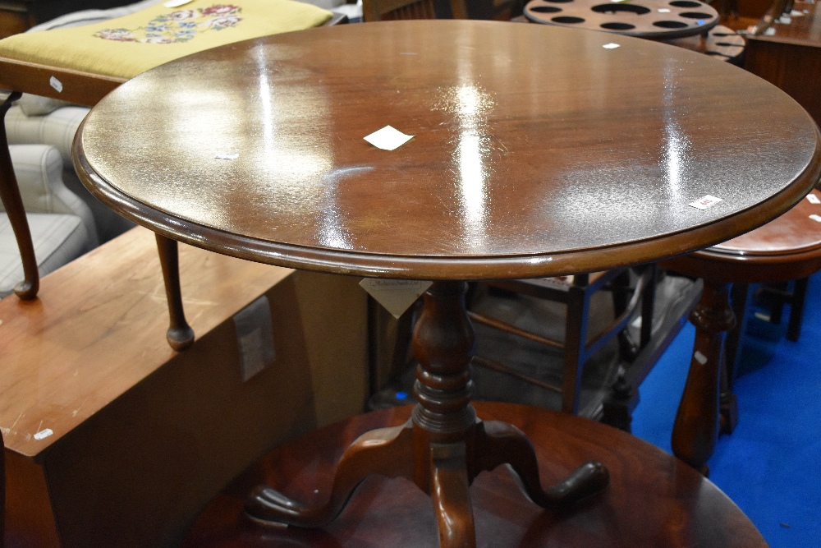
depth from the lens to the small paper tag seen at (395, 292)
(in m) about 1.47 m
